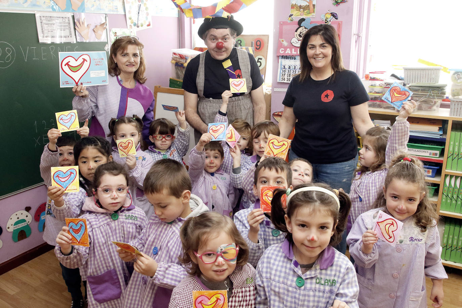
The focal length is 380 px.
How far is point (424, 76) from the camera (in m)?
3.189
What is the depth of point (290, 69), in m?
4.051
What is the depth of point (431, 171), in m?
3.191
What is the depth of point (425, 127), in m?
3.180
